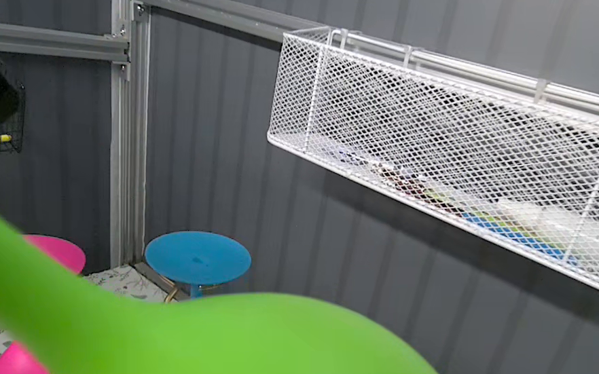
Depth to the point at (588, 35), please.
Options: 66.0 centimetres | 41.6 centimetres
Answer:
41.6 centimetres
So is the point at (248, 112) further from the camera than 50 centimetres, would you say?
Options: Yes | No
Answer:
Yes
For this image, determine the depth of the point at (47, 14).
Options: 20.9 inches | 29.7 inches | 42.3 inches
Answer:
29.7 inches
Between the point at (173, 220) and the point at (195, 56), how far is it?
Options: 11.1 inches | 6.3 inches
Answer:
11.1 inches
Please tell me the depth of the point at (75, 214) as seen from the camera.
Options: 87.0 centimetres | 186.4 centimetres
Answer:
87.0 centimetres
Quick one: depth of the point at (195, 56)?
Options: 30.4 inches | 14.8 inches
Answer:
30.4 inches
